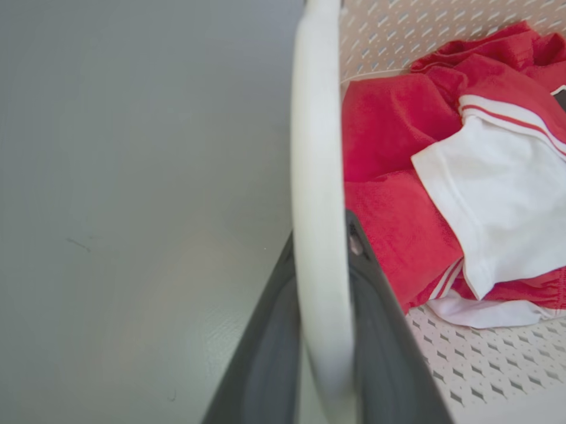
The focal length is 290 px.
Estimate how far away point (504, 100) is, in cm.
15.1
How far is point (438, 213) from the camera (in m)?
0.153
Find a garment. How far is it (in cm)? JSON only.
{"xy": [516, 69], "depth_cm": 16.0}
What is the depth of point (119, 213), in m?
0.208
